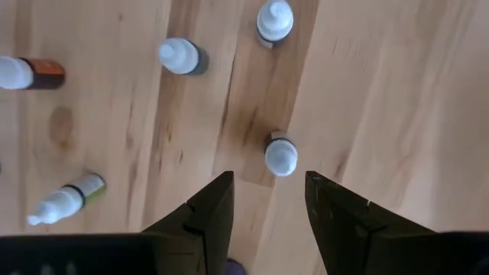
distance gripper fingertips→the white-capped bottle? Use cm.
2.0 centimeters
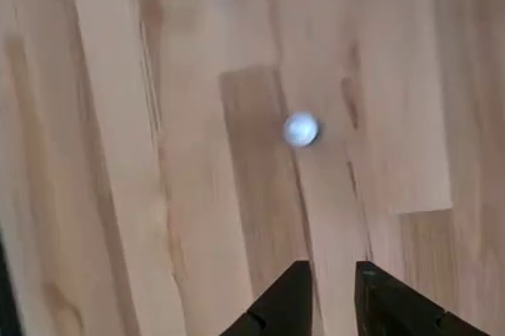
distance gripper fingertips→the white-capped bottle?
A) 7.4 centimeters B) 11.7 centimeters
B
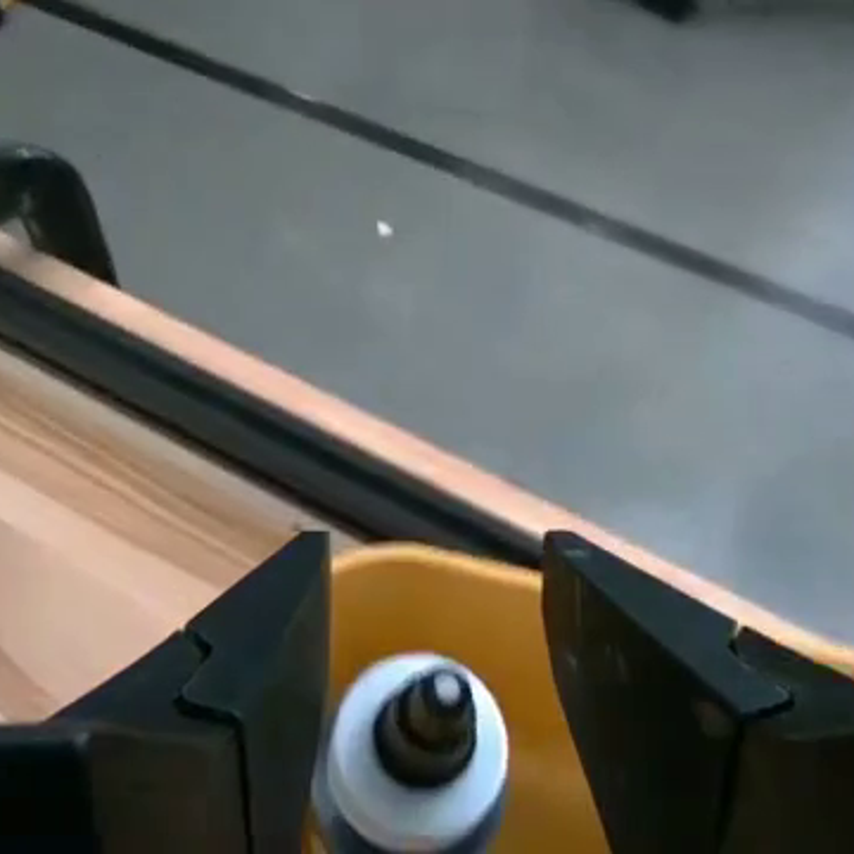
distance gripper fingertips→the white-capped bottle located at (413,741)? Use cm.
2.5 centimeters
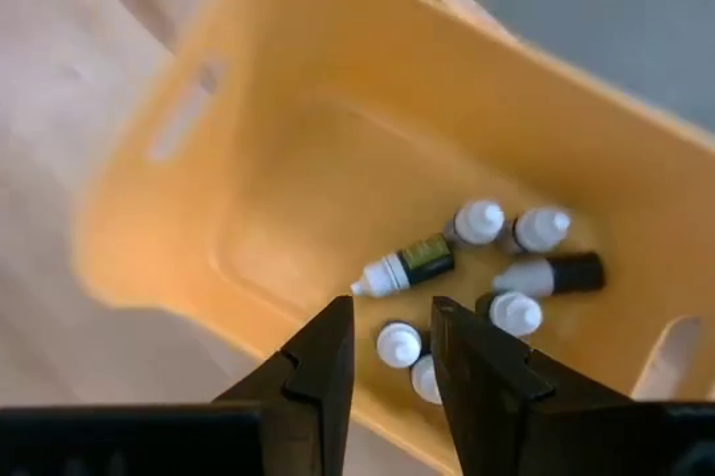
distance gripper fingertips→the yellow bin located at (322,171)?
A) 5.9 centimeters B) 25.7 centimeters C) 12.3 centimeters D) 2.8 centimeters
C
